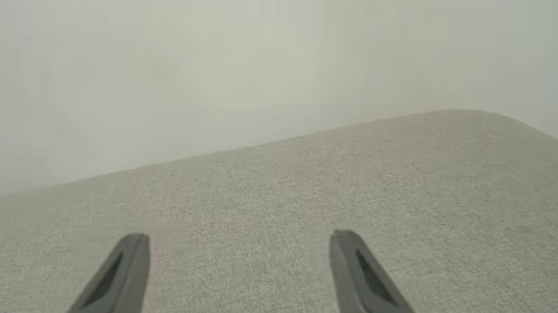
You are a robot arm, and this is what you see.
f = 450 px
how far behind the surface at (x=280, y=283), depth-wise, is the pale wall at (x=219, y=7)? (Unit: centimeters) Answer in JSON.
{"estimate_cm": 33.3}

distance from camera to the surface at (x=177, y=16)? (Unit: centimeters) Answer in JSON.
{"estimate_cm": 57.4}

How far back from the lens is the surface at (x=311, y=7)? (Unit: centimeters) Answer in JSON.
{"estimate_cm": 59.9}

From the surface at (x=354, y=155), how far is the surface at (x=35, y=16)? (Unit: centimeters) Answer in JSON.
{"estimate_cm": 41.3}

What is the true 3D distance from the surface at (x=311, y=7) to the pale wall at (x=219, y=7)? (Unit: centimeters) Answer in JSON.
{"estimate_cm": 11.4}

